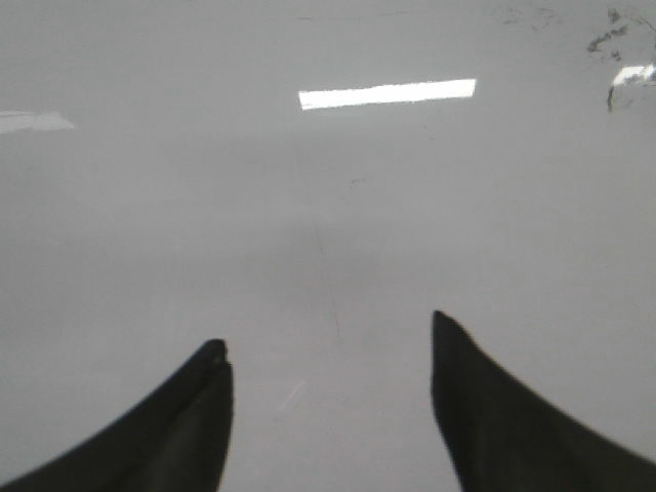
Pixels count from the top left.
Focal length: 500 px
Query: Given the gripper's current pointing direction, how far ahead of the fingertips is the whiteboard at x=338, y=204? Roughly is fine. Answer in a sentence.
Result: Along where the gripper points, the separation between its tips and the whiteboard at x=338, y=204 is 21cm.
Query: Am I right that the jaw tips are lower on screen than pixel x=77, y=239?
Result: Yes.
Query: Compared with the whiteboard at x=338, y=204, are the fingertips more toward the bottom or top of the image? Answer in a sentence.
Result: The fingertips are closer to the bottom edge than the whiteboard at x=338, y=204.
